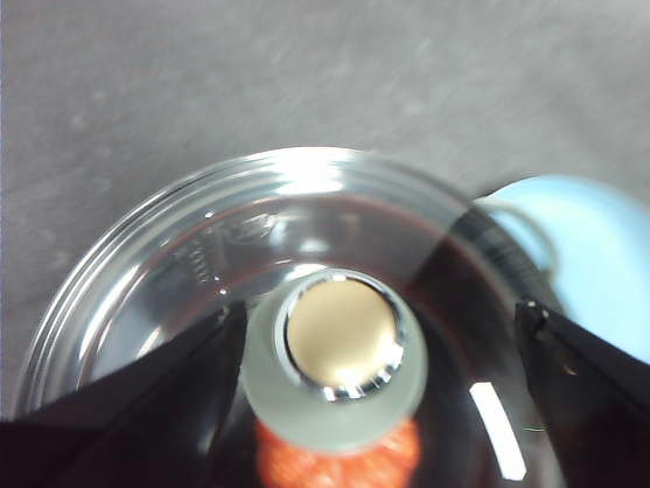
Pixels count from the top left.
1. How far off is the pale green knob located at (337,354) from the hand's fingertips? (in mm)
Approx. 56 mm
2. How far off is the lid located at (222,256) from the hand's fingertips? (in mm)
Approx. 159 mm
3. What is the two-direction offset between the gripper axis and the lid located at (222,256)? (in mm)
Left by 81 mm, down by 45 mm
